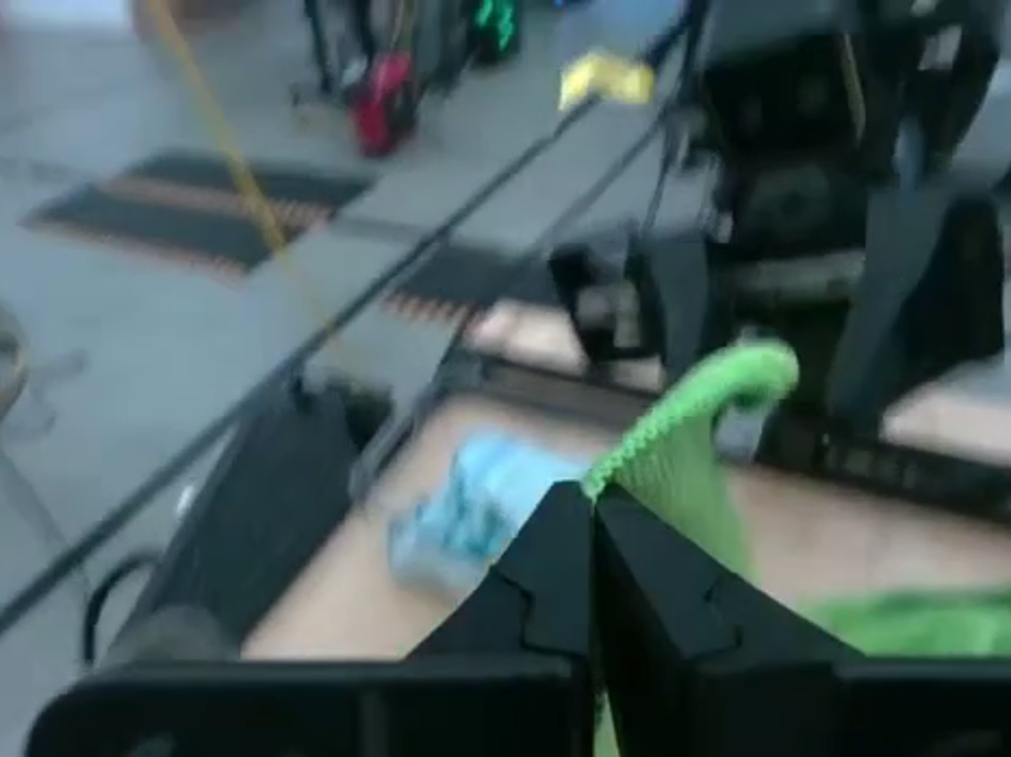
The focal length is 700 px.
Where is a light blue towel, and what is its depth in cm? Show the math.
Location: (448, 539)
Opposite edges: (404, 581), (535, 444)
Apparent size = sqrt((535 - 404)**2 + (581 - 444)**2) = 190 px
True size ~ 15.6 cm
Depth = focal length * true size / apparent size = 700 * 15.6 / 190 = 57.5 cm
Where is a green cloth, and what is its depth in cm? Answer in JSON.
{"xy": [979, 621], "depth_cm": 45.1}
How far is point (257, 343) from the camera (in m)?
2.426
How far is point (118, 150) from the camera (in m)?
3.928
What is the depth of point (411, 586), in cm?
58.7
